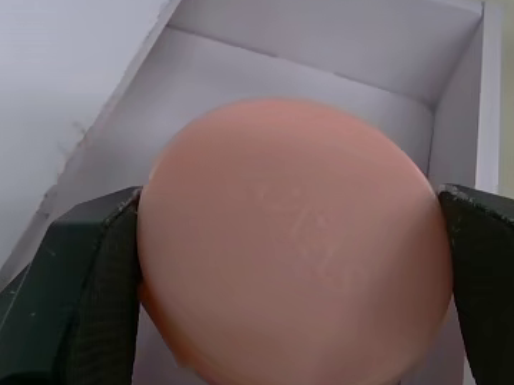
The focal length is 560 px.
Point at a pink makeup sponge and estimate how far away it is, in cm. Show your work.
Location: (295, 254)
Opposite edges: (142, 264), (447, 245)
Size in pixels = √((447 − 142)² + (264 − 245)²) = 306 px
Real size ≈ 5.0 cm
Depth = focal length × real size ÷ size in pixels = 560 × 5.0 ÷ 306 = 9.2 cm
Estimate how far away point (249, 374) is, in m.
0.08
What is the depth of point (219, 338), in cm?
8.3
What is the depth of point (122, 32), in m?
0.14
